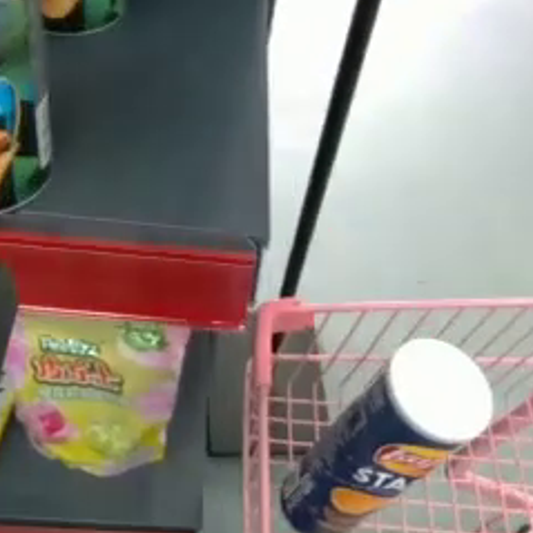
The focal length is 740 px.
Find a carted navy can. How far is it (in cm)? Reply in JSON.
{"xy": [420, 411], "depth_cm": 42.8}
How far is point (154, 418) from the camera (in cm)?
63.0
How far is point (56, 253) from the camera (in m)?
0.323
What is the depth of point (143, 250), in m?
0.328
